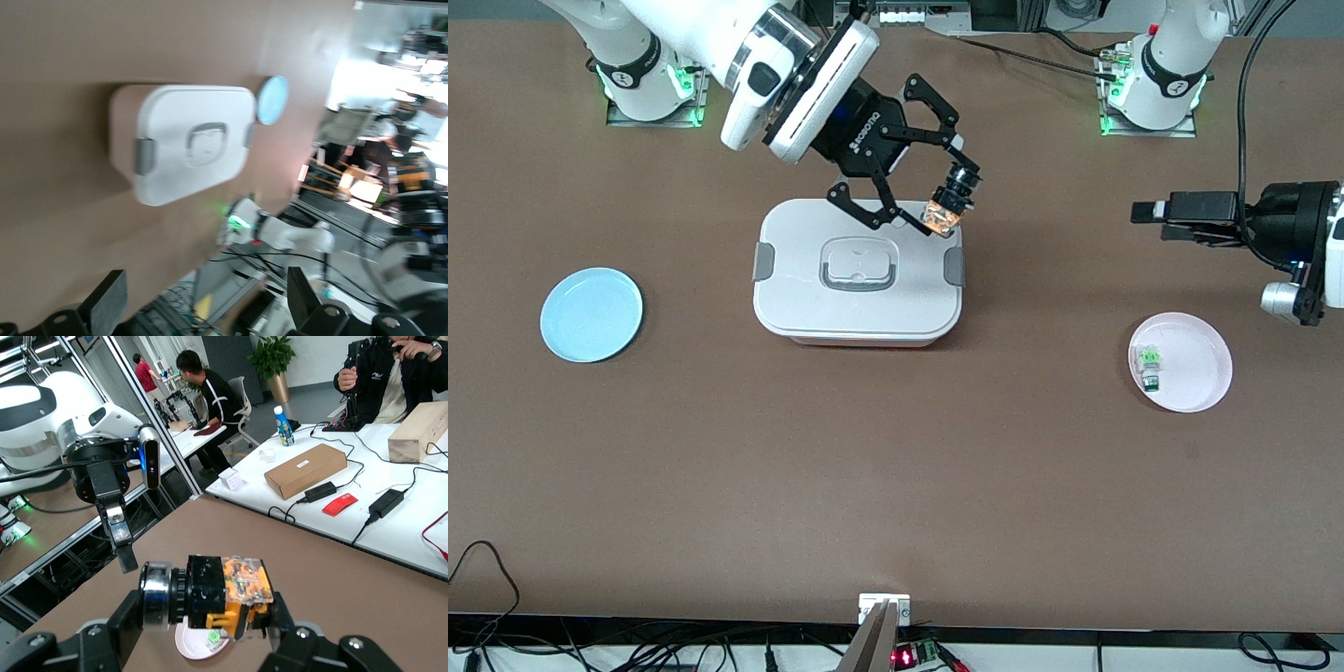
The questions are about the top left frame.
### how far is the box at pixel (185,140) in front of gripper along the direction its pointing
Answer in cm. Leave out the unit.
37.1

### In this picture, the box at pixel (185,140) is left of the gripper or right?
left

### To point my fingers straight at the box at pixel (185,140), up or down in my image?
up

